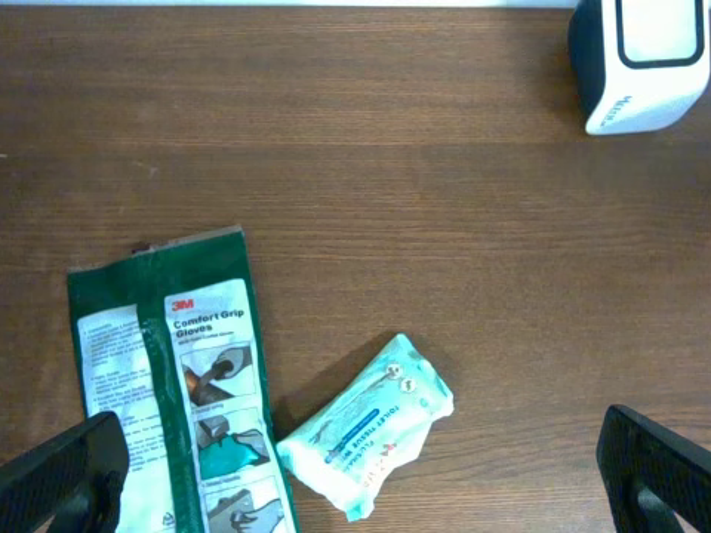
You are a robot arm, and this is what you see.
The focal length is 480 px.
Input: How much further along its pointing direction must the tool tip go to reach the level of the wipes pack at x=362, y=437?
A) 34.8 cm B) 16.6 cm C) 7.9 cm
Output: B
